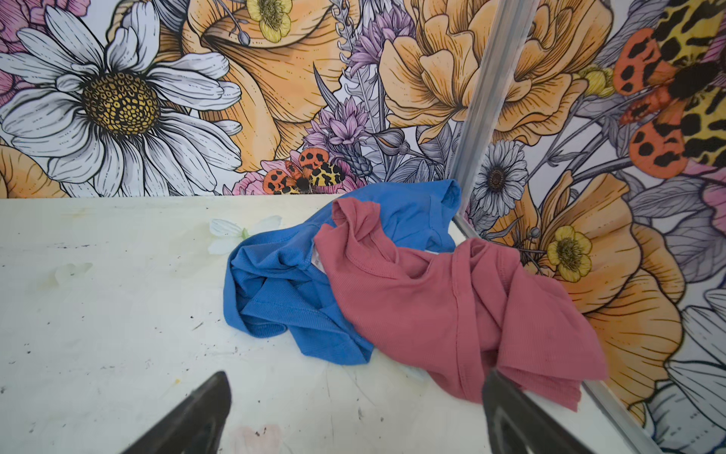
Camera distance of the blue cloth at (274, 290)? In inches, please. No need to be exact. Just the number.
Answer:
10
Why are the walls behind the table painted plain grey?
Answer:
They aren't plain grey; they're covered in a colourful pattern of large flowers and butterflies.
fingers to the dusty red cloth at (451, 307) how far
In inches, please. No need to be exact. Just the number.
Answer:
6
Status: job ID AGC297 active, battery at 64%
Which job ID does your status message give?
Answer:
AGC297
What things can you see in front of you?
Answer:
I see two crumpled cloths, one blue and one dusty red, on a pale surface beside flower-patterned walls.
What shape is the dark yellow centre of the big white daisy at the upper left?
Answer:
Roughly round
